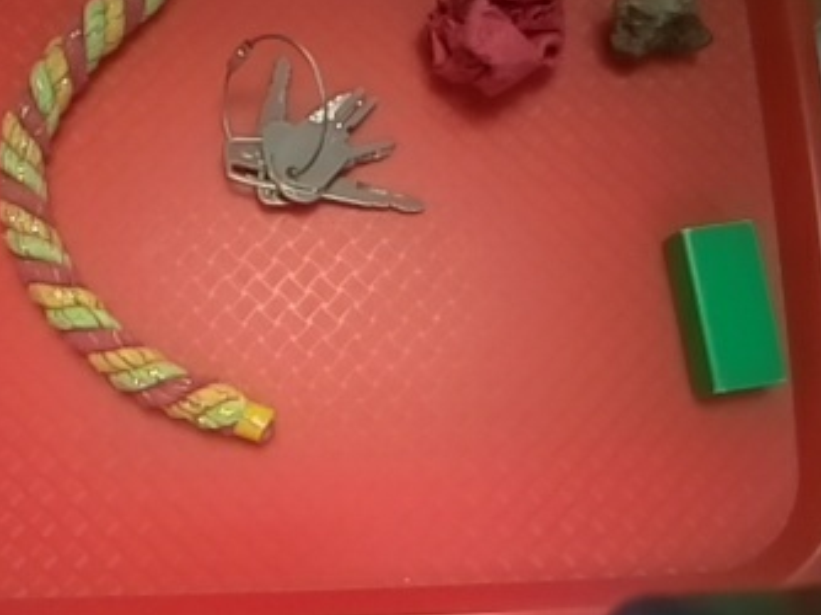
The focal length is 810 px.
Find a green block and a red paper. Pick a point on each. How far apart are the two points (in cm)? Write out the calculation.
Green block: pixel (726, 308), depth ~ 28.8 cm
Red paper: pixel (500, 28), depth ~ 27.2 cm
Offset in the image plane ~ 12.7 cm
Depth offset = 28.8 - 27.2 = 1.6 cm
Total distance = sqrt(offset in the image plane**2 + depth offset**2) = sqrt(12.7**2 + 1.6**2) = 12.8 cm
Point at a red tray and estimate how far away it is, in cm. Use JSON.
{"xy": [288, 569], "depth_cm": 29.1}
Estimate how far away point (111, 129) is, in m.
0.30
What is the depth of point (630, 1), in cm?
28.3
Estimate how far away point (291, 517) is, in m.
0.29
